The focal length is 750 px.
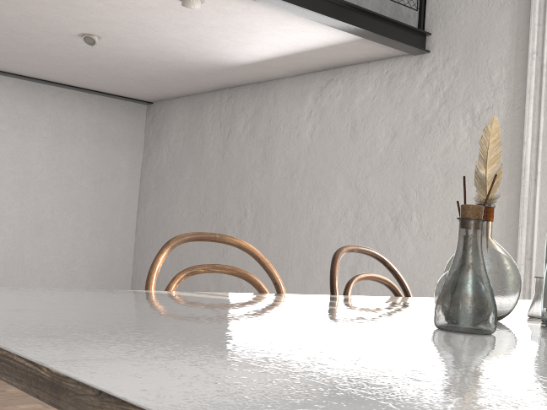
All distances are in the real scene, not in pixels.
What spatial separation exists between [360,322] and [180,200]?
22.8 feet

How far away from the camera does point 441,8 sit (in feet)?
18.6

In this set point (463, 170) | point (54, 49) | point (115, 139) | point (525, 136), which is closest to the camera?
point (525, 136)

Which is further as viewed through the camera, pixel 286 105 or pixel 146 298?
pixel 286 105

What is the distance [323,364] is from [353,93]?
565cm

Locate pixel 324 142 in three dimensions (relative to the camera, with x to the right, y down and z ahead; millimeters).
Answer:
(441, -545, 6485)

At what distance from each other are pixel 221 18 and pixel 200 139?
2.78 m

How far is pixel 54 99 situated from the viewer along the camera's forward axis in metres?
8.11

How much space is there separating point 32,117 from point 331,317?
724cm

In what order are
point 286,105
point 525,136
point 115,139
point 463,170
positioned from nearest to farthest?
point 525,136 < point 463,170 < point 286,105 < point 115,139

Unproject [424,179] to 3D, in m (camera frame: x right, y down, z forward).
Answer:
(1.13, -0.19, 5.63)

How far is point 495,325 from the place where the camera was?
1.24m

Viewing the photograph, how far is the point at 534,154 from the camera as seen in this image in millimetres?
4951

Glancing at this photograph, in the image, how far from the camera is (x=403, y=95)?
5.86 metres

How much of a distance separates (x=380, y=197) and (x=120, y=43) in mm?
2470

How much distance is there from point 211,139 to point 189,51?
66.1 inches

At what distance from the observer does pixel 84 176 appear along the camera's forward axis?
27.4 feet

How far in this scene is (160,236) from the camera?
835 centimetres

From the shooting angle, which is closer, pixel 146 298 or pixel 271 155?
pixel 146 298

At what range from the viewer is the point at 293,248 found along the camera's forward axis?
666 cm

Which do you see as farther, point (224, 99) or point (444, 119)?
point (224, 99)

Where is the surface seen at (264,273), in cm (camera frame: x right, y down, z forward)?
(-8, 64, 693)

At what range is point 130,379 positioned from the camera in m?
0.61
